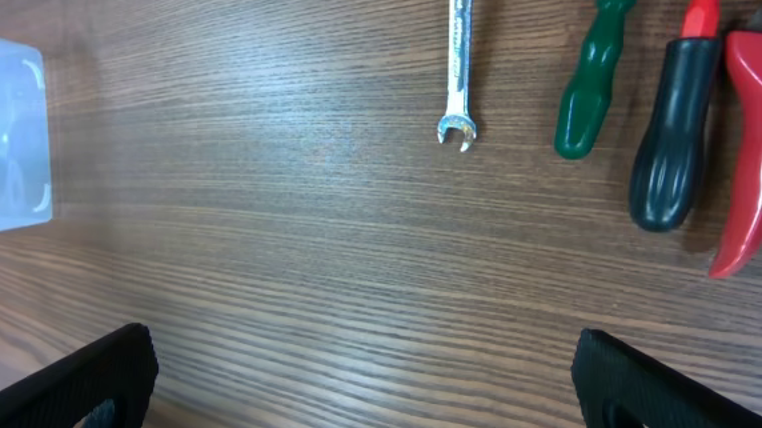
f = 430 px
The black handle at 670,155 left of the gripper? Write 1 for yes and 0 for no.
0

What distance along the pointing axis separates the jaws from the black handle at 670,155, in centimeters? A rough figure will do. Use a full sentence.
Only counting the approach direction, the black handle at 670,155 is forward of the fingertip plane by 9 cm.

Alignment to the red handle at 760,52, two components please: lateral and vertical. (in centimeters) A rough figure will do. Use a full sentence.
To aim the arm at the red handle at 760,52, jog it 14 cm right and 5 cm up.

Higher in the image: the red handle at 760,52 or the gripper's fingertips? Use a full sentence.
In the image, the red handle at 760,52 appears higher than the gripper's fingertips.

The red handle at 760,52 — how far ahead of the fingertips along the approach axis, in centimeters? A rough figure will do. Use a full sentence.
Ignoring sideways offset, the red handle at 760,52 is ahead of the fingertips along the tool axis by 9 cm.

